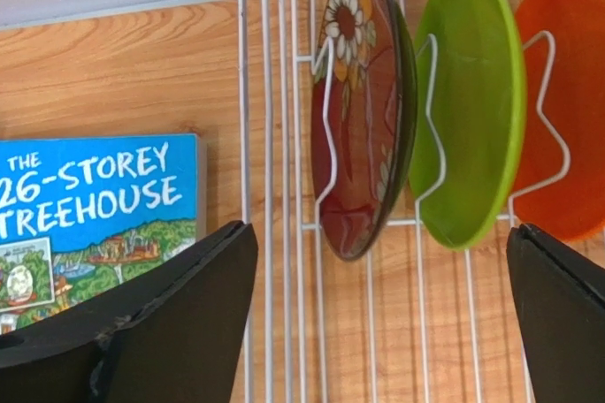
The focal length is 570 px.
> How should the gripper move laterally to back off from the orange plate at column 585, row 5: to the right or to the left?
left
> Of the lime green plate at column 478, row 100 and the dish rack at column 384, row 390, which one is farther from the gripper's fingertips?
dish rack
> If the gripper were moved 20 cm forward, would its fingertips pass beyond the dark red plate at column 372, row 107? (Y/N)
Y
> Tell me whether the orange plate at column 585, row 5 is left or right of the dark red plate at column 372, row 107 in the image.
right
